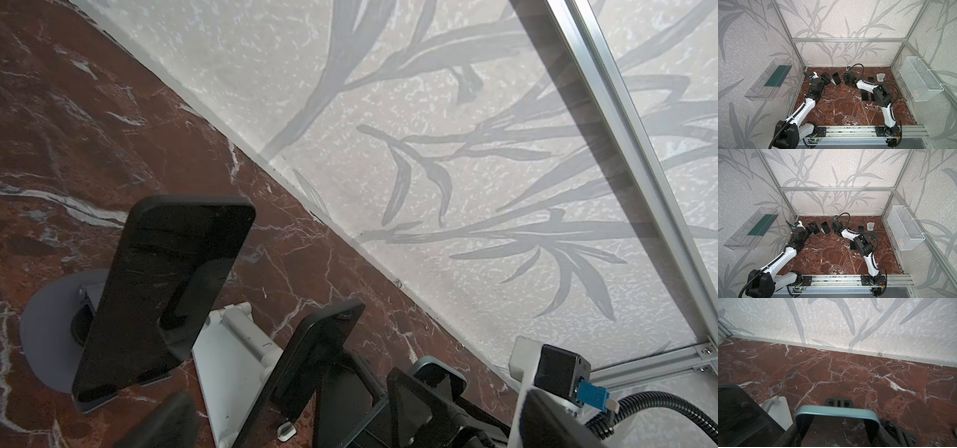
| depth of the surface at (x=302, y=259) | 0.471 metres. |
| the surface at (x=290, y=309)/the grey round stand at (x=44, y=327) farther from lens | The surface at (x=290, y=309). |
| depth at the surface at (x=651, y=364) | 0.733 metres. |
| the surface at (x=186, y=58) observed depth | 0.443 metres. |
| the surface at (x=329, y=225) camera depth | 0.571 metres. |
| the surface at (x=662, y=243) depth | 0.566 metres. |
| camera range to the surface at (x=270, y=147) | 0.515 metres. |
